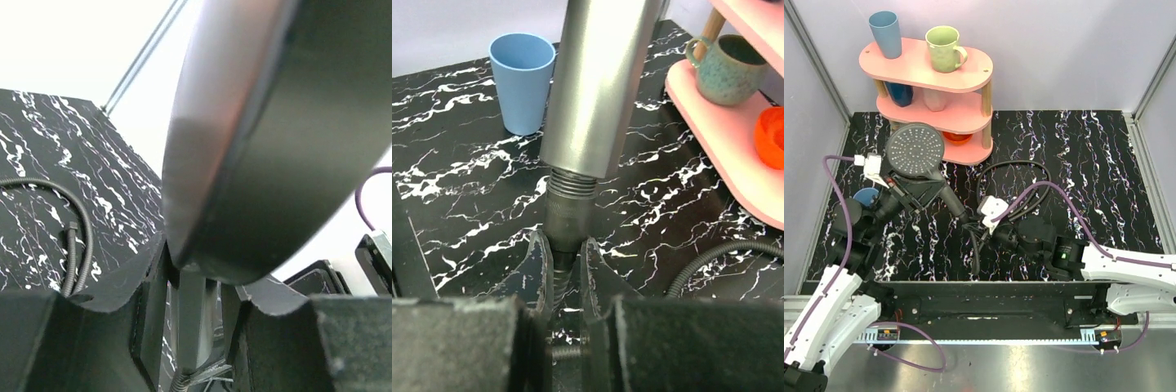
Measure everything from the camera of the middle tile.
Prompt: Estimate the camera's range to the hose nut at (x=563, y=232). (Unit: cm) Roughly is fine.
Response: 13 cm

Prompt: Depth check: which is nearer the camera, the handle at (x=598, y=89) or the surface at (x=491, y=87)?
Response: the handle at (x=598, y=89)

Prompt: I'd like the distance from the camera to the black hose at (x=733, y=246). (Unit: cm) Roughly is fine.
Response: 43 cm

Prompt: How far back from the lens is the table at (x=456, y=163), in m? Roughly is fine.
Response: 0.45 m

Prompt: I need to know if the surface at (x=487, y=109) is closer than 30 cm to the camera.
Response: no

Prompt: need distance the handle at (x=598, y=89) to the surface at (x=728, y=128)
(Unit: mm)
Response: 502 mm

